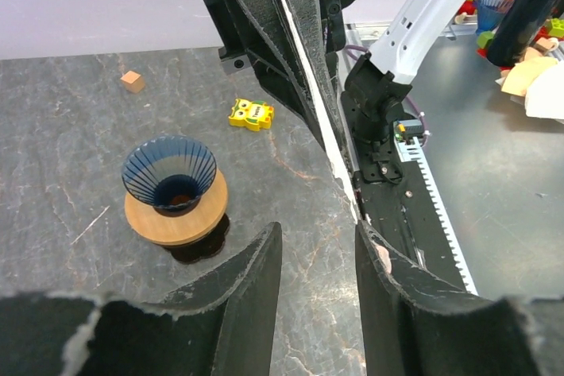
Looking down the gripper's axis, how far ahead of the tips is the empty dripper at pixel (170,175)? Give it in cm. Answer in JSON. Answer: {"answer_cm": 19.9}
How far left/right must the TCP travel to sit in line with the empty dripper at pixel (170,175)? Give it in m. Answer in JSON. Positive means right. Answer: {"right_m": -0.182}
